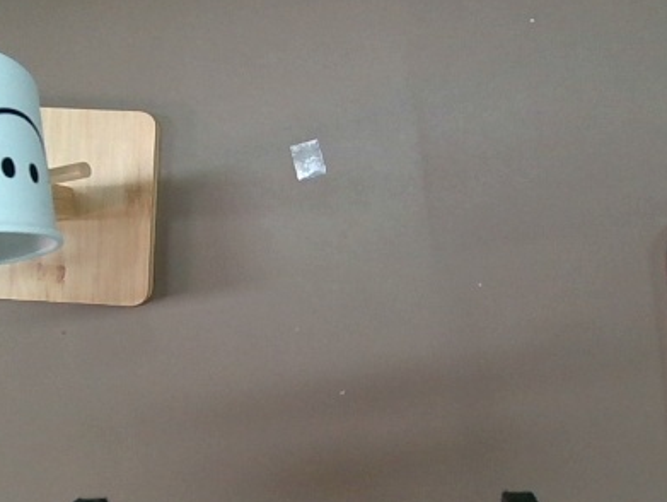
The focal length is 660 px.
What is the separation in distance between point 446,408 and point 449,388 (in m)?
0.017

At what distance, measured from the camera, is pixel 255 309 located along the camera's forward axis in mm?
551

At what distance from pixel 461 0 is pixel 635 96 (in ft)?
0.534

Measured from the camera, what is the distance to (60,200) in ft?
1.716

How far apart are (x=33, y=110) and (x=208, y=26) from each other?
0.900 feet

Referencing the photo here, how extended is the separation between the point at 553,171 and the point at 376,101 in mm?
157

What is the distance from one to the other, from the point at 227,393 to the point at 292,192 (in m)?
0.176

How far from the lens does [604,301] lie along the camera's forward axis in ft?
1.759

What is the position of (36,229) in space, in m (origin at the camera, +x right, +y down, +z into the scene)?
(-0.130, -0.009, 0.293)

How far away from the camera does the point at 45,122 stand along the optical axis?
0.552 metres

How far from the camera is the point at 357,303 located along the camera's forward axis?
0.547 meters

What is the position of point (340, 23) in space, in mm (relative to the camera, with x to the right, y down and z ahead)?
(6, -188, 547)

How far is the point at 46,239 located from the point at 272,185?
25.7cm

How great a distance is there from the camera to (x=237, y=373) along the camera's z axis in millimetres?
552

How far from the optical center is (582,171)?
1.762 ft

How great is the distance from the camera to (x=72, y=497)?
55.9cm

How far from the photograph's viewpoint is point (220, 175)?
0.552 metres

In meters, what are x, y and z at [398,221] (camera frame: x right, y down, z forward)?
(0.053, -0.024, 0.545)
